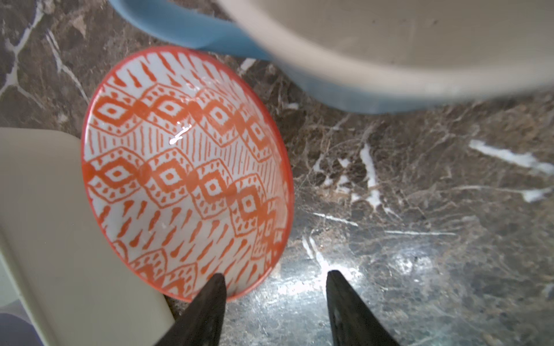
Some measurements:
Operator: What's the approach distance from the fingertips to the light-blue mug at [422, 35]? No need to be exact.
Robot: around 6cm
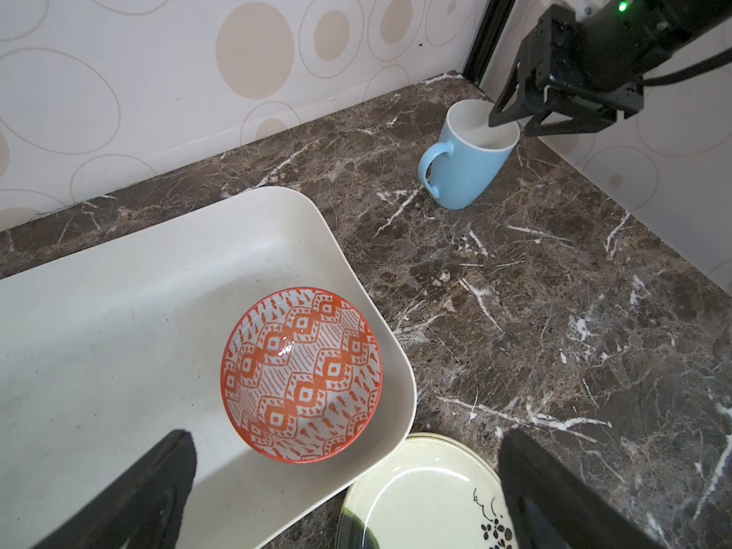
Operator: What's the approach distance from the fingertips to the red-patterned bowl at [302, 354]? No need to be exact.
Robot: around 16cm
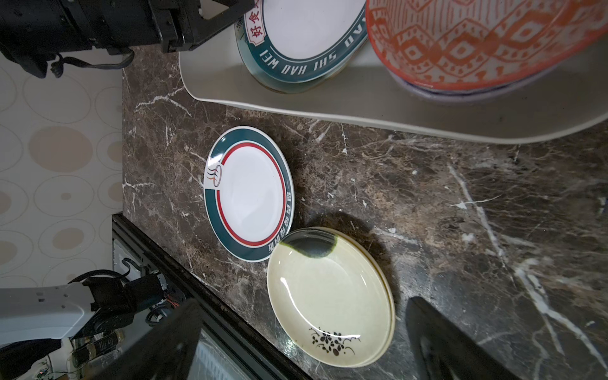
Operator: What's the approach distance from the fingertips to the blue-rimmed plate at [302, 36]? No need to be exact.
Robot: around 21cm
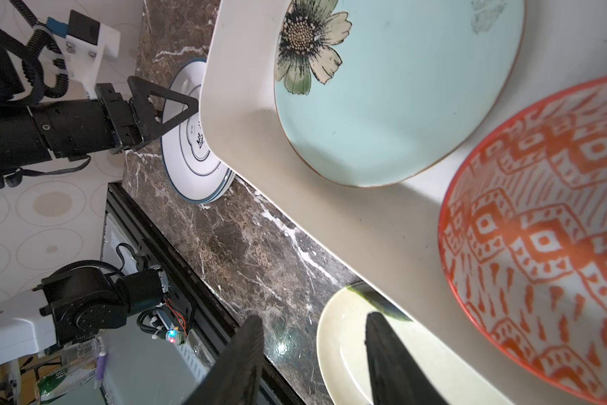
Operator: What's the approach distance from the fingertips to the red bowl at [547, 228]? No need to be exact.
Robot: around 4cm
